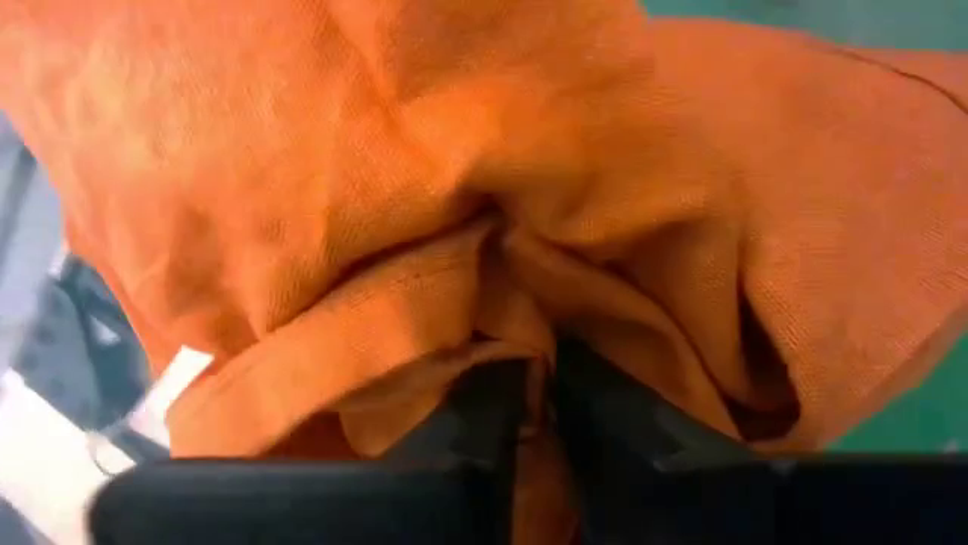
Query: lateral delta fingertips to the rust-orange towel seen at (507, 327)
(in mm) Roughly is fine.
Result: Left 7mm
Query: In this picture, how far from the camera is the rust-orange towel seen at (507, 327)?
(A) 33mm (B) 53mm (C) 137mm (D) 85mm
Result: (D)
